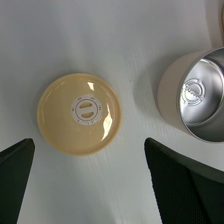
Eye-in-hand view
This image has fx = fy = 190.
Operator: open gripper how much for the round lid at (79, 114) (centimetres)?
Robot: about 11.4 cm
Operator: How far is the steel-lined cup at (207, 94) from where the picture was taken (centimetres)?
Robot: about 28.3 cm
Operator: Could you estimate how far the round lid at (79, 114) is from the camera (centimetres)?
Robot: about 26.1 cm
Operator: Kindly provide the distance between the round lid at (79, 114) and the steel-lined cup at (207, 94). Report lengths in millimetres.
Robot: about 192 mm
